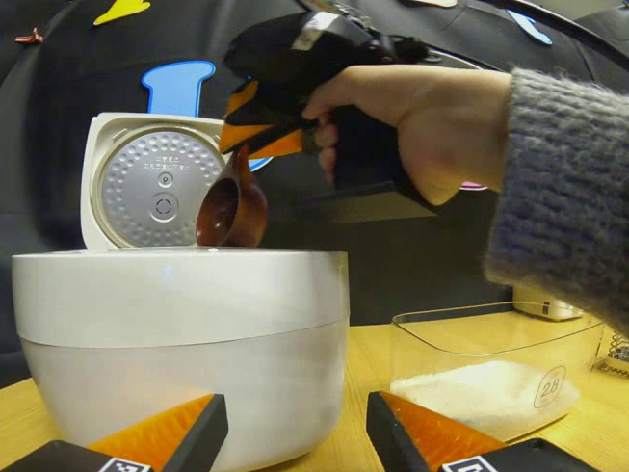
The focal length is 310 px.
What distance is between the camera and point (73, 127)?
1.609ft

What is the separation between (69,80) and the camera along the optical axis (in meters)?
0.476

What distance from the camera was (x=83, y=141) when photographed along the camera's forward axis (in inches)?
19.60

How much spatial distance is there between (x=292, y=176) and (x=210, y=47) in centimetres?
38.8

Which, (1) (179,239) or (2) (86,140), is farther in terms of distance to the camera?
(2) (86,140)

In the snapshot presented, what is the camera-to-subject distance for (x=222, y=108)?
0.536 metres

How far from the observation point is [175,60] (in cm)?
51.6

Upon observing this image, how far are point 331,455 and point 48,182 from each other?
2.523ft

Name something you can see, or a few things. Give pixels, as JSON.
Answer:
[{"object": "open cooker", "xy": [180, 338]}, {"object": "spoon", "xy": [228, 206]}]

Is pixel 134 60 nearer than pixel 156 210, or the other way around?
pixel 156 210

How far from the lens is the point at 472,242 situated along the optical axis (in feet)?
2.109

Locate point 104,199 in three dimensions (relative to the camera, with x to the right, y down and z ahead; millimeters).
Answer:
(-269, -59, 330)

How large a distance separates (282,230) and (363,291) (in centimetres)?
22.8

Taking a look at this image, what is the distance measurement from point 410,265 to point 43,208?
2.778 feet

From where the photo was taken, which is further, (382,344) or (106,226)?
(382,344)

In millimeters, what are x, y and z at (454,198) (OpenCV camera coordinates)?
(302, -95, 616)

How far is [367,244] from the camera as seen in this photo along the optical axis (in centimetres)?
62.1

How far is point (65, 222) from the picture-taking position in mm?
516
